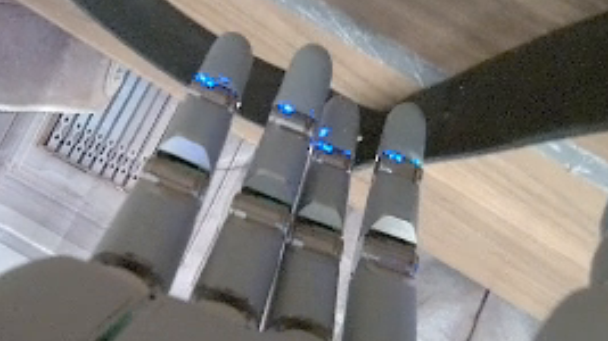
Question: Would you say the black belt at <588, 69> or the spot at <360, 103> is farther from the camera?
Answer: The spot at <360, 103>

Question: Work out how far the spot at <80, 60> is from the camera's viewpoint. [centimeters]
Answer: 53.1 cm

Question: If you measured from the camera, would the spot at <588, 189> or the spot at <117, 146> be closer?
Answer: The spot at <588, 189>

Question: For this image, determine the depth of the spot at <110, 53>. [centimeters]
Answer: 48.2 cm

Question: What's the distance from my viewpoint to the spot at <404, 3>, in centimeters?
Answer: 18.4 cm

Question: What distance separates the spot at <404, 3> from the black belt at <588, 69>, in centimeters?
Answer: 7.1 cm

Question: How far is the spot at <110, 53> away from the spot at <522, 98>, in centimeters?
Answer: 41.5 cm

